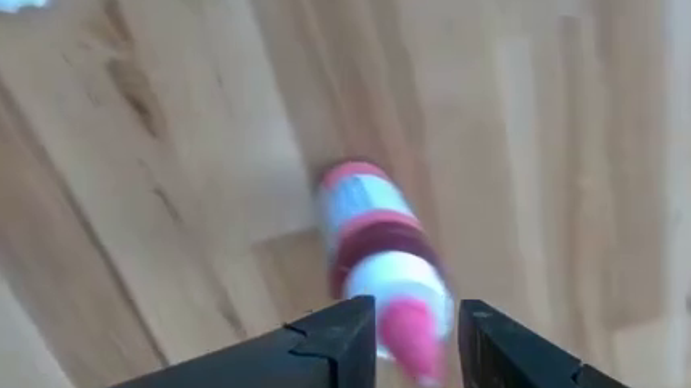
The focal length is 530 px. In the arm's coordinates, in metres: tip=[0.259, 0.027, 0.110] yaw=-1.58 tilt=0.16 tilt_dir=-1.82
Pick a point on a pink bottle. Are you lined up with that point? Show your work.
Pink bottle: pixel (384, 261)
Spot straight below the gripper: (389, 238)
Error right in the image ≈ -0.003 m
Error up in the image ≈ -0.003 m
Image right, in the arm's axes = (cos(yaw), sin(yaw)) = (cos(-1.58), sin(-1.58)) = (-0.009, -1.000)
Image up, in the arm's axes = (-sin(yaw), cos(yaw)) = (1.000, -0.009)
Move = error right × image right + error up × image up = -0.003 × (-0.009, -1.000) + (-0.003) × (1.000, -0.009) = (-0.003, 0.003) m
Target = tip + move = (0.259, 0.027) + (-0.003, 0.003) = (0.256, 0.030) m
Distance to move = √((-0.003)² + 0.003²) = 0.004 m
Lined up (within 0.02 m)? 0.004 < 0.02, so yes
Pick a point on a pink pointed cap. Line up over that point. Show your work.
Pink pointed cap: pixel (408, 338)
Spot straight below the gripper: (389, 238)
Error right in the image ≈ -0.001 m
Error up in the image ≈ -0.012 m
Image right, in the arm's axes = (cos(yaw), sin(yaw)) = (cos(-1.58), sin(-1.58)) = (-0.009, -1.000)
Image up, in the arm's axes = (-sin(yaw), cos(yaw)) = (1.000, -0.009)
Move = error right × image right + error up × image up = -0.001 × (-0.009, -1.000) + (-0.012) × (1.000, -0.009) = (-0.012, 0.001) m
Target = tip + move = (0.259, 0.027) + (-0.012, 0.001) = (0.247, 0.028) m
Distance to move = √((-0.012)² + 0.001²) = 0.012 m
Lined up already (within 0.02 m)? 0.012 < 0.02, so yes
